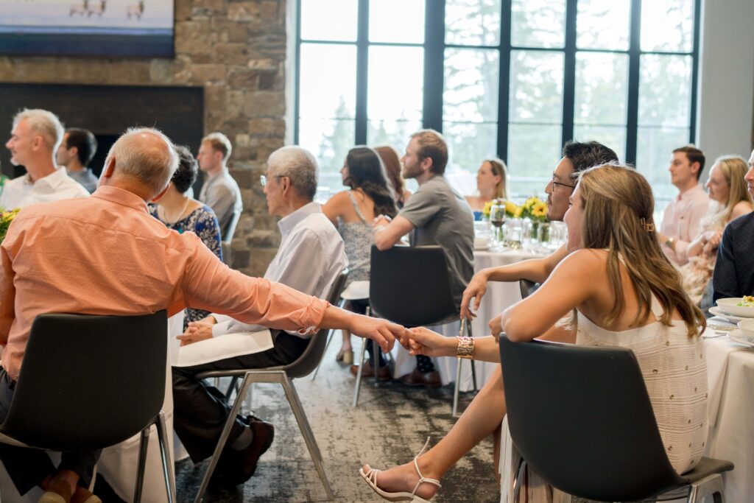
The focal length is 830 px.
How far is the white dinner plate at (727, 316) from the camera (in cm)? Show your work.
Opposite edges: (708, 309), (739, 321)
Actual size ≈ 9.8 cm
Apparent size = √((739 - 708)² + (321 - 309)²) = 33 px
Depth = focal length · actual size / apparent size = 830 · 9.8 / 33 = 246.5 cm
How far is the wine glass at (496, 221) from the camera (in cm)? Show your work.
Opposite edges: (499, 200), (497, 241)
Actual size ≈ 26.1 cm
Apparent size = √((499 - 497)² + (241 - 200)²) = 41 px
Depth = focal length · actual size / apparent size = 830 · 26.1 / 41 = 528.4 cm
